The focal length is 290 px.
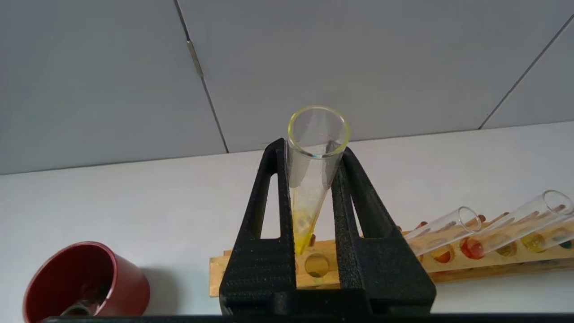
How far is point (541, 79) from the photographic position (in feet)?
1.24

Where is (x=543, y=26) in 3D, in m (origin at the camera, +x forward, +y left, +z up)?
(0.312, -0.281, 0.144)

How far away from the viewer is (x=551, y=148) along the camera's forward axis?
0.43 metres

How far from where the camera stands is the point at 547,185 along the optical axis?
402 mm

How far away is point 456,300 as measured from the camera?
32.8cm

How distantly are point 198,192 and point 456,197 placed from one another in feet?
1.19

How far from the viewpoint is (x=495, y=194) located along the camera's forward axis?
1.306 feet

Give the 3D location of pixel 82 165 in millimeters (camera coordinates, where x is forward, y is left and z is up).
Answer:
(455, 320, -10)

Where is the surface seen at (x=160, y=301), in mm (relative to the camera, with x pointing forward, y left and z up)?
(340, 146, -169)

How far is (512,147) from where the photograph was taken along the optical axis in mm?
439

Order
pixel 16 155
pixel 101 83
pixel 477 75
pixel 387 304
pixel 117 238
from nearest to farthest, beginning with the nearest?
pixel 387 304 → pixel 101 83 → pixel 477 75 → pixel 117 238 → pixel 16 155

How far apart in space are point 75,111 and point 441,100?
0.48 metres

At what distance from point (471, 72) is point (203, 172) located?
38.8 centimetres

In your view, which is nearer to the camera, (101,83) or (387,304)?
(387,304)

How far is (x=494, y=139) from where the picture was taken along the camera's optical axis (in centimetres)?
44.8

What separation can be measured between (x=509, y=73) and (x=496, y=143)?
12.2 centimetres

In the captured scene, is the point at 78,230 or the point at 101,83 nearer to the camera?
the point at 101,83

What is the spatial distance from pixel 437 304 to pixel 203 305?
0.27 meters

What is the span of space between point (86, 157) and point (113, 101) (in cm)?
14.2

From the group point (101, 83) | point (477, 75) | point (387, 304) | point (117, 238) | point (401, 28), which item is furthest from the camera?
point (117, 238)

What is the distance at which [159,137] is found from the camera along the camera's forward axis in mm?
413

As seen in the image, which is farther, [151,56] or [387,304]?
[151,56]

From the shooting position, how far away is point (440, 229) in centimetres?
28.7
